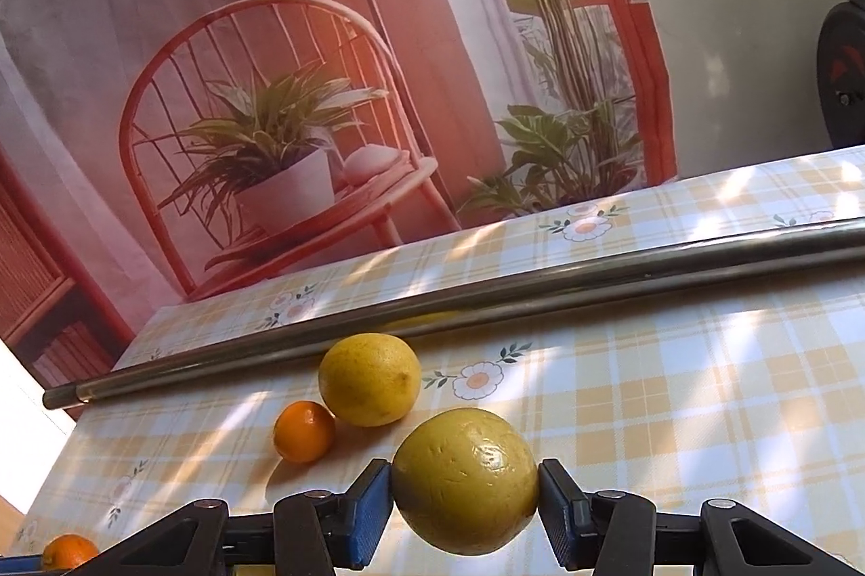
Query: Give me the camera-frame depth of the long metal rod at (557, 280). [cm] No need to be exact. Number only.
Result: 31
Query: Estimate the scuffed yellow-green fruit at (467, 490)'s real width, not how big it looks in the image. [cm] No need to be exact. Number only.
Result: 4
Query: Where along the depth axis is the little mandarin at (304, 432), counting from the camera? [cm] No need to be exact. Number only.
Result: 29
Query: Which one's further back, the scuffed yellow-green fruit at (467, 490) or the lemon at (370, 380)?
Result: lemon
